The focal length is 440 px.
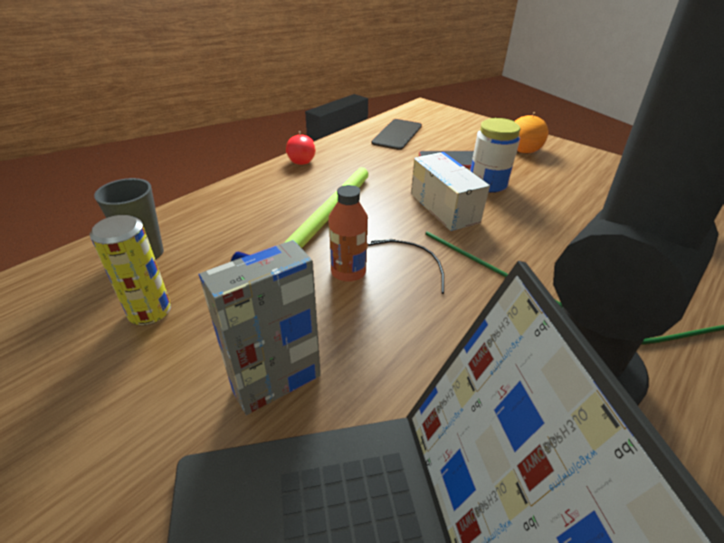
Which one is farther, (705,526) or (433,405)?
(433,405)

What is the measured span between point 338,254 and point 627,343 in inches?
13.69

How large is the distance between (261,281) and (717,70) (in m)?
0.34

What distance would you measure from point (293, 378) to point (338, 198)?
23.0 cm

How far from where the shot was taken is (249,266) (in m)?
0.38

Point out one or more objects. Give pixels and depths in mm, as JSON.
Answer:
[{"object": "bottle", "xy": [348, 235], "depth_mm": 573}, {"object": "phone", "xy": [396, 134], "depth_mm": 1009}, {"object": "box", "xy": [265, 322], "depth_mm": 399}]

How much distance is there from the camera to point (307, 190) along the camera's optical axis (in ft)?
2.69

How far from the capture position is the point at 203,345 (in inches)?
20.84

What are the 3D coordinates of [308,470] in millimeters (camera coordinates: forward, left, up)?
(402, 49, -182)

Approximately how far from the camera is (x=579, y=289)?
15.17 inches

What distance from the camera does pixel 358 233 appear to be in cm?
57.6

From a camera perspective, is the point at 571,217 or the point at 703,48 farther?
the point at 571,217

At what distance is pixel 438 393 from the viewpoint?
1.318 ft

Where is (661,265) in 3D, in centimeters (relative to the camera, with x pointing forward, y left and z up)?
(33.0, -22.4, 0.4)

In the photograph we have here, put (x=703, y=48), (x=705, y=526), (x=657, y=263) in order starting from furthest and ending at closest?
(x=657, y=263), (x=703, y=48), (x=705, y=526)

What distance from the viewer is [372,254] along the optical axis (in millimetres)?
673

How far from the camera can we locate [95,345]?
1.727ft

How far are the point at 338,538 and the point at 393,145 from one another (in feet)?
2.58
